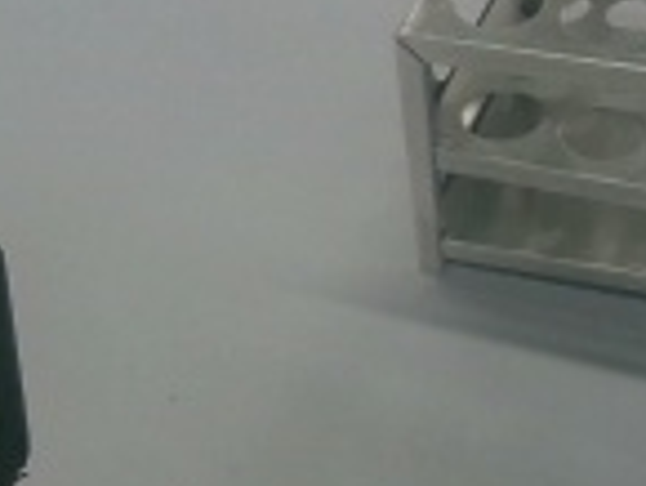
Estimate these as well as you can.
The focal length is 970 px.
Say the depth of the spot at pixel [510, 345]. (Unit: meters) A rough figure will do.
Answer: Roughly 0.23 m
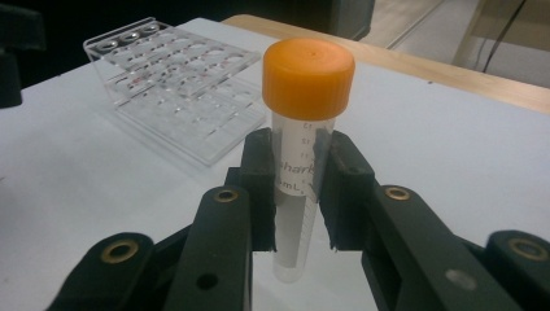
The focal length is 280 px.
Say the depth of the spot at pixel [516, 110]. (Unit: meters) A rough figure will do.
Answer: Roughly 0.29 m
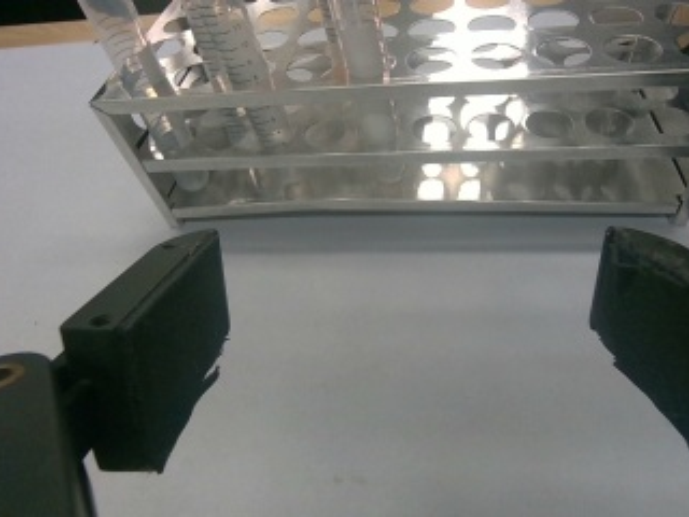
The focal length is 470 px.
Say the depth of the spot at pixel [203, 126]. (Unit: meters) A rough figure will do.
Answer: Roughly 0.21 m
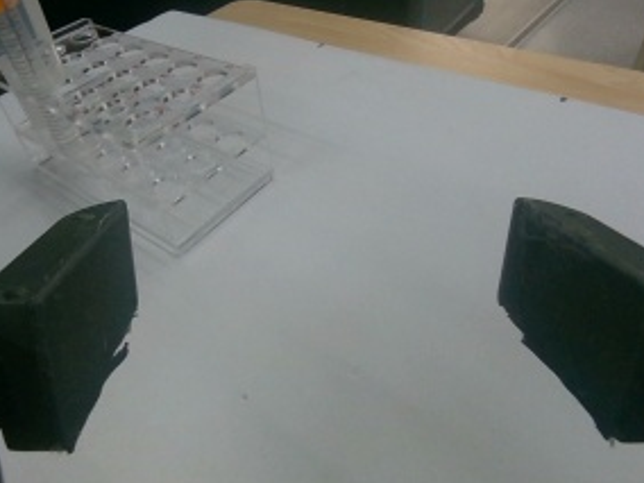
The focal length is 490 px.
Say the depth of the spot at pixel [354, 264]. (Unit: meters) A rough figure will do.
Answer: Roughly 0.25 m
